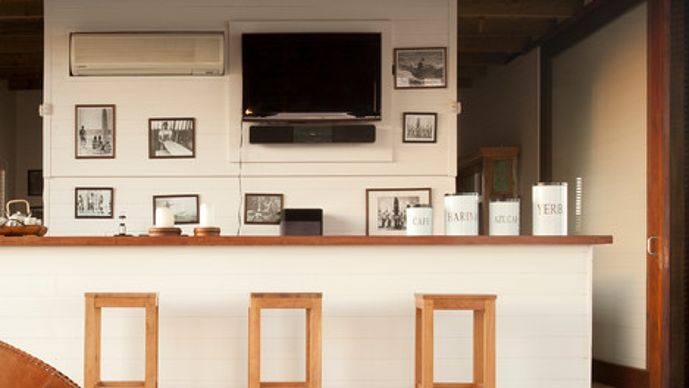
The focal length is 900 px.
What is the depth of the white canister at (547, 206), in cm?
451.6
